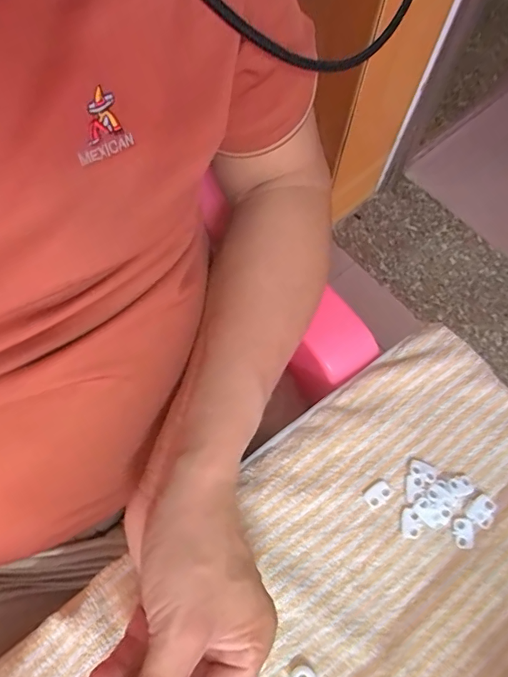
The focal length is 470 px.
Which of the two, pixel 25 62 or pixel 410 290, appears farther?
pixel 410 290

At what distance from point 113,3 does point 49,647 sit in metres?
0.335

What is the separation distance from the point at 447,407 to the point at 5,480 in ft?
0.946

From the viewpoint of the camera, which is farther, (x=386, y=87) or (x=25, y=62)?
(x=386, y=87)

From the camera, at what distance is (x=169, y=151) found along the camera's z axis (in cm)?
23.0

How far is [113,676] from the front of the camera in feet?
0.767

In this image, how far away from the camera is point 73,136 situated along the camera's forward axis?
0.202 metres

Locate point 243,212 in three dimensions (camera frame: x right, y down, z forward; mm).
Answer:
(-7, -89, 330)

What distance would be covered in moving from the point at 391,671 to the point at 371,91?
78.6 cm

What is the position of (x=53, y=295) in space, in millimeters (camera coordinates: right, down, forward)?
(-100, -21, 234)

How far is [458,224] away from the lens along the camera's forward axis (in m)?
0.985

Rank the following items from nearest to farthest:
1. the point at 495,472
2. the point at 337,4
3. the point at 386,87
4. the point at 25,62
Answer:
the point at 25,62 < the point at 495,472 < the point at 337,4 < the point at 386,87

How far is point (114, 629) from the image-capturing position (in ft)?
0.926

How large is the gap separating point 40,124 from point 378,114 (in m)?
0.727

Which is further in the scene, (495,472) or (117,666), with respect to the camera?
(495,472)

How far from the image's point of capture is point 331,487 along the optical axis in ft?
1.030

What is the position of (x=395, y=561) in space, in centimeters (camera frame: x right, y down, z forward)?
(9.1, 14.3, 30.1)

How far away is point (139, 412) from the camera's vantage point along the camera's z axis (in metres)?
0.278

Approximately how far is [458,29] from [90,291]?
656 millimetres

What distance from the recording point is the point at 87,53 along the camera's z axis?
18.8 cm

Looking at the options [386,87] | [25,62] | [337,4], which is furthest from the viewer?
[386,87]

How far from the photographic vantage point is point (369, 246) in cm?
96.4

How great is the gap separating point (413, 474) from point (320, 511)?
0.069m
